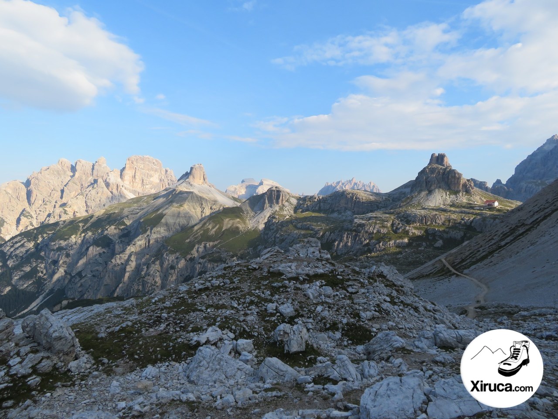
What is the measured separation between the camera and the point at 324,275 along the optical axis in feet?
130

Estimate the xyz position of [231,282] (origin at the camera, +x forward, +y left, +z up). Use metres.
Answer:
(36.66, 6.29, -9.66)

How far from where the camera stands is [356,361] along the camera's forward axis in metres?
22.4

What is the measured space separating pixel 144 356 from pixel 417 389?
65.2 feet

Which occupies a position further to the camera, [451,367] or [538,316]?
[538,316]

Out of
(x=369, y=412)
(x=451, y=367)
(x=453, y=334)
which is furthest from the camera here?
(x=453, y=334)

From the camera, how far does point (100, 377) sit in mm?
19656

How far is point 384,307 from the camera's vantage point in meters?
33.2

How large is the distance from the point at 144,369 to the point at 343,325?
735 inches

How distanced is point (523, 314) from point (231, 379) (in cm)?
4615

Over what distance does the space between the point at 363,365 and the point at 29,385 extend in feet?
73.0

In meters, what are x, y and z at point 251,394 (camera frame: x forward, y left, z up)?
(16.67, 1.65, -11.17)

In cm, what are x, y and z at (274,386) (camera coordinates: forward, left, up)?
(1802, 27, -1153)

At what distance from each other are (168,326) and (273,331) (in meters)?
10.2

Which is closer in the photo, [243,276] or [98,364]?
[98,364]

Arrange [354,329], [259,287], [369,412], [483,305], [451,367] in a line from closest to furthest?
[369,412]
[451,367]
[354,329]
[259,287]
[483,305]

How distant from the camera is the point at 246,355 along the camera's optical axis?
73.6 ft

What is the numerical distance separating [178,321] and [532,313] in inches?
1915

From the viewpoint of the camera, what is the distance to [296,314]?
29.9 m

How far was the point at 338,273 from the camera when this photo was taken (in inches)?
1617

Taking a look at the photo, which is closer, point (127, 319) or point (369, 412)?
point (369, 412)

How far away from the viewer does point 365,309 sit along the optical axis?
32062mm

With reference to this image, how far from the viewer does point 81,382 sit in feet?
62.1
